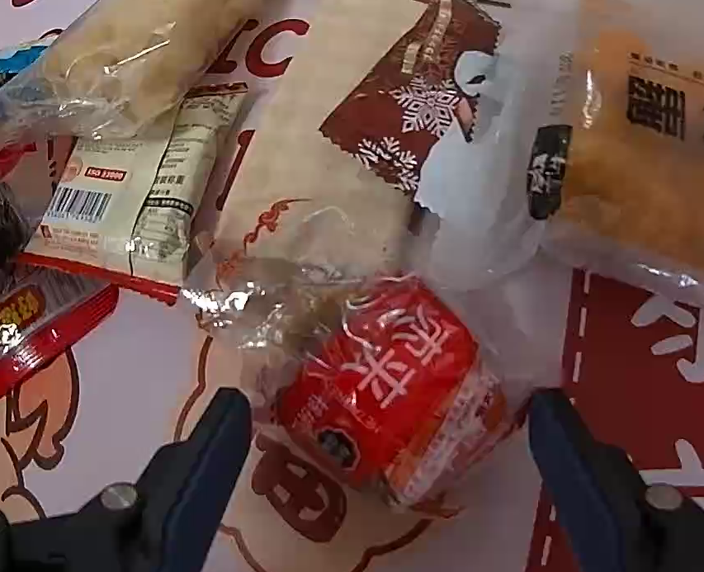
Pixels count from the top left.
Which is the far one, the red pack at (388, 404) or point (219, 65)?
Answer:
Point (219, 65), I'd say.
Is point (489, 323) or point (285, 48) the nearer one?
Answer:
Point (489, 323) is closer to the camera.
What's the distance between the red pack at (388, 404) and point (258, 432), in m?
Answer:
I get 0.053 m.
How much distance separates the camera from point (334, 138), in m?
Answer:
0.132 m, roughly.
the depth at point (258, 432), in m?
Answer:
Depth: 0.138 m.
need distance point (219, 65) to point (489, 323)
In m, please.
Answer:
Best guess: 0.141 m.
